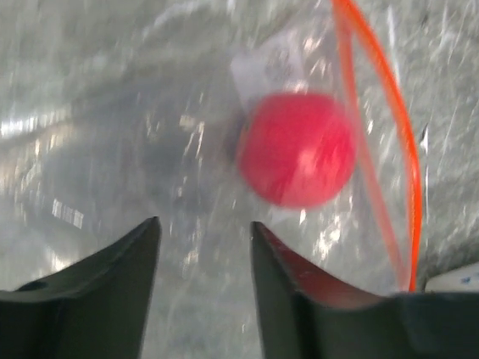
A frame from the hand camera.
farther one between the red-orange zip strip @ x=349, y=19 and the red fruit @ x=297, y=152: The red-orange zip strip
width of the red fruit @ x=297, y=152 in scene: 3 in
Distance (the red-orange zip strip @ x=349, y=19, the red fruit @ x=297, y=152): 6 in
